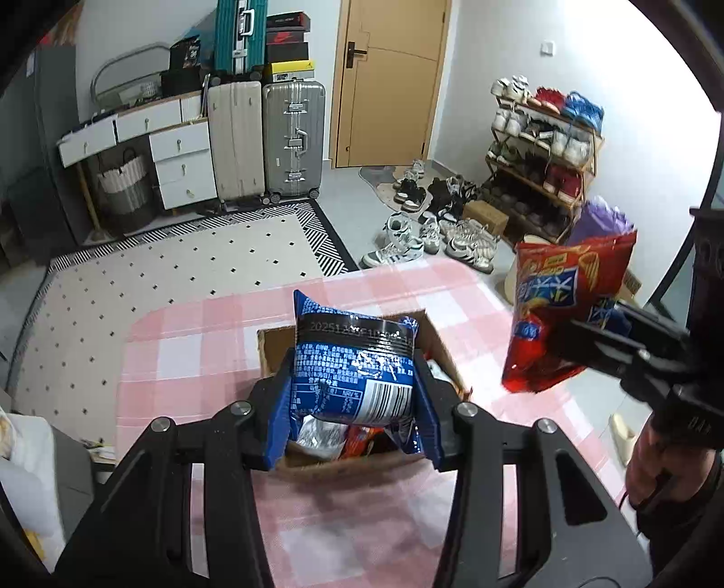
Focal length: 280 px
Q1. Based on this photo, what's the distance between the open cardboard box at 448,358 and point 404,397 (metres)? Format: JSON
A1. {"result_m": 0.27}

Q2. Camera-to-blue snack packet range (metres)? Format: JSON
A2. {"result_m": 0.10}

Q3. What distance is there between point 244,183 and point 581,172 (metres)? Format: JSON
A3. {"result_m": 2.41}

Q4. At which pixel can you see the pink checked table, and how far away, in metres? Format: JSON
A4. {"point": [190, 335], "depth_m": 0.47}

